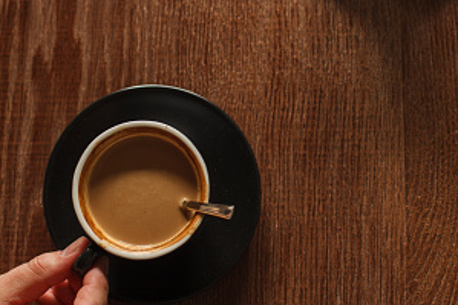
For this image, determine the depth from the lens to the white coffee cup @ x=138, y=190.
approx. 71.5 centimetres

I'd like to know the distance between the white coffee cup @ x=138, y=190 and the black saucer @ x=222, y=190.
approx. 6.0 centimetres

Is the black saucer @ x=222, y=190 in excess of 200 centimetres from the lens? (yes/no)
no

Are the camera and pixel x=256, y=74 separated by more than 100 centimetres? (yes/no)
no

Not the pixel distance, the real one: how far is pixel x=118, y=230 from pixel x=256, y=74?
approx. 15.0 centimetres

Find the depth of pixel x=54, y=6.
approx. 78.2 centimetres

